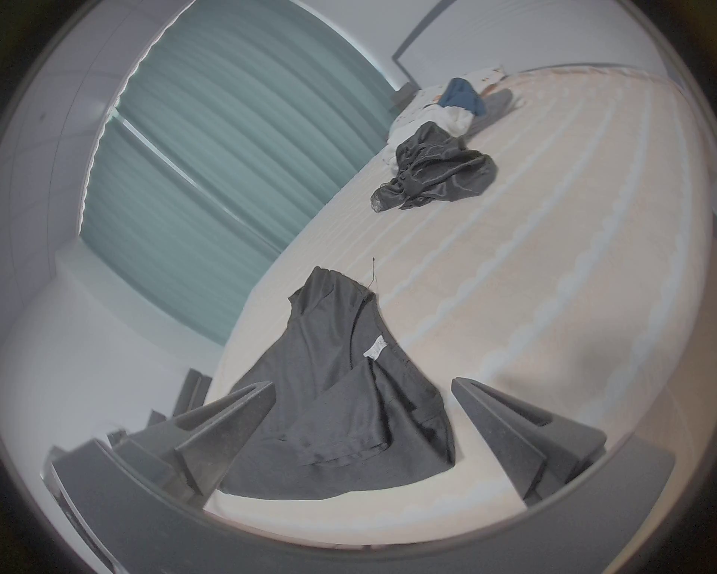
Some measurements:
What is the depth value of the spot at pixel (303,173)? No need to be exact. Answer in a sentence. The camera is separated from the spot at pixel (303,173) by 141cm.
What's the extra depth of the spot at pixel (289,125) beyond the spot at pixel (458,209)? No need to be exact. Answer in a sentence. In this image, the spot at pixel (289,125) is behind the spot at pixel (458,209) by roughly 92cm.
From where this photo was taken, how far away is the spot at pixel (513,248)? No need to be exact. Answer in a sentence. From where the picture was taken, the spot at pixel (513,248) is about 16cm away.
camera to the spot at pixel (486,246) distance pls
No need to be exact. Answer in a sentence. Measured from the camera, the spot at pixel (486,246) is 19cm away.
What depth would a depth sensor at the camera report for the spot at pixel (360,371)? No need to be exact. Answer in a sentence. Judging by eye, the spot at pixel (360,371) is 21cm from the camera.
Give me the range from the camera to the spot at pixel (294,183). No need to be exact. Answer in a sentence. Seen from the camera, the spot at pixel (294,183) lies at a depth of 144cm.
